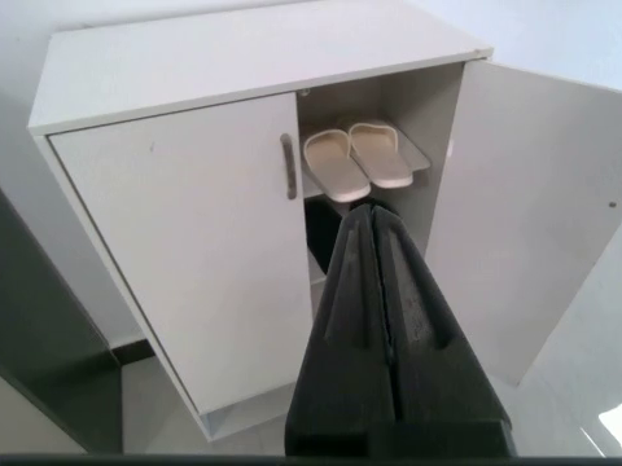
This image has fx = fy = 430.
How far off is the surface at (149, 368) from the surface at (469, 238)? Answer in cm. Around 77.8cm.
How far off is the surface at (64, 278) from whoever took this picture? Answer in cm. Maybe 82.1cm.
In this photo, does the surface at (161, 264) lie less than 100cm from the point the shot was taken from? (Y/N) Y
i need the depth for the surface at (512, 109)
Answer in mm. 501mm, roughly.
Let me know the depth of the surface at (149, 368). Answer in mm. Maybe 994mm.
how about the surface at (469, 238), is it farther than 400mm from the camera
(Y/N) Y
